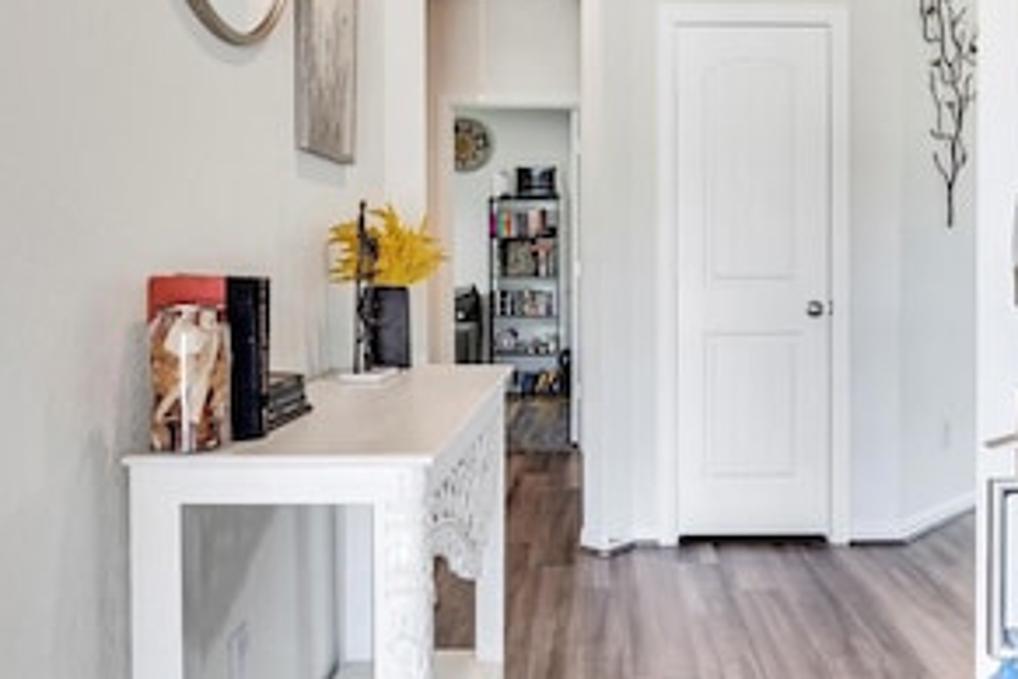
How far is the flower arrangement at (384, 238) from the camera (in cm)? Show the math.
Opposite edges: (328, 246), (441, 246)
Real span ≈ 25.6 cm
Apparent span = 441 - 328 = 113 px
Focal length ≈ 1010 px
Depth = focal length × real span / apparent span = 1010 × 25.6 / 113 = 228.8 cm
